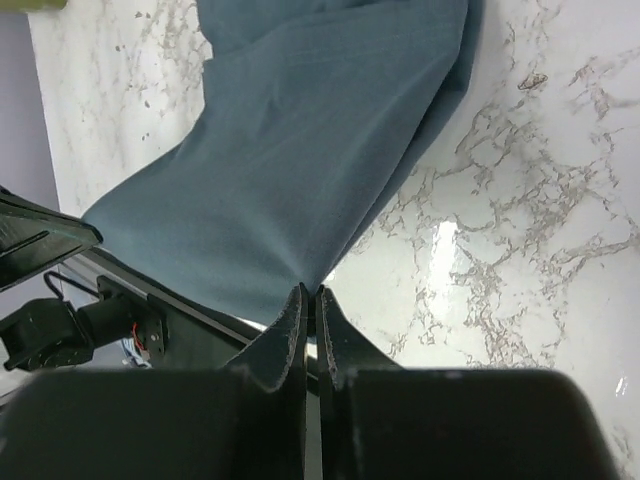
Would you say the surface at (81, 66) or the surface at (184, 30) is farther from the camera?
surface at (81, 66)
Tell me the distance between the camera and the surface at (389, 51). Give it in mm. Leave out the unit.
233
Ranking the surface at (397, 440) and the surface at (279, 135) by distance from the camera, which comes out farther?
surface at (279, 135)
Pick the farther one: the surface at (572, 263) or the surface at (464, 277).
surface at (464, 277)
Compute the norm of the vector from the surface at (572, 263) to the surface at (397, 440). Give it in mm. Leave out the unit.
220
